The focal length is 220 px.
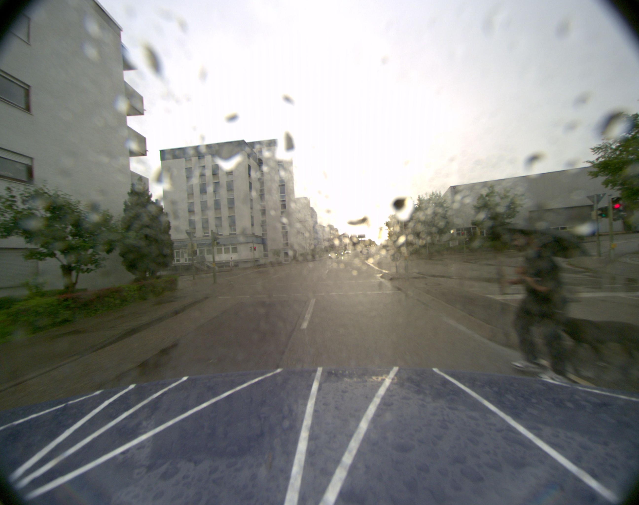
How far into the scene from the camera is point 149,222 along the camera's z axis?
9.91 meters

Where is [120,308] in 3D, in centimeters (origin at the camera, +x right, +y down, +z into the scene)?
(-627, 166, 703)

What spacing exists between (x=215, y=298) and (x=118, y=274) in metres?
6.91

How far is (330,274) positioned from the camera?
16651 millimetres

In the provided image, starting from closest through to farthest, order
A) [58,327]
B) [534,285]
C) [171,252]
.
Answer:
1. [534,285]
2. [58,327]
3. [171,252]

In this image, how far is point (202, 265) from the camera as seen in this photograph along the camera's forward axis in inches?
1362

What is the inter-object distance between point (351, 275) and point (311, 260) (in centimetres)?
2306

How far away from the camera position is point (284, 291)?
33.1 ft

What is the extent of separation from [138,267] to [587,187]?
57.6m

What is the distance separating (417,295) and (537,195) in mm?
46306

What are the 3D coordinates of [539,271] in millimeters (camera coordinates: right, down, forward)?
(2458, 182, 2522)

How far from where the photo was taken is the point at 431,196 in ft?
129

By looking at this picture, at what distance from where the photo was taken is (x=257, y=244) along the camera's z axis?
37425 mm

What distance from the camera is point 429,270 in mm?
15733

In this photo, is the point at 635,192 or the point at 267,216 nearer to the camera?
the point at 635,192

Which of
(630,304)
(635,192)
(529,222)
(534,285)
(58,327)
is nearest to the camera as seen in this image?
(534,285)

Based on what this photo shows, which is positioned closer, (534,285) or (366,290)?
(534,285)

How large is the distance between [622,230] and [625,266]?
39126mm

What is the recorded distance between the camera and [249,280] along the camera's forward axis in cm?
1526

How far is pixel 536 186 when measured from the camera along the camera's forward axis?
37755mm

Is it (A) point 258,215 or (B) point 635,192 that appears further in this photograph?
(A) point 258,215

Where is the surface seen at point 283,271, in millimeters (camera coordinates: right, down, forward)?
(-3439, 1525, 20467)

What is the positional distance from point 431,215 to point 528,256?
38.9 metres
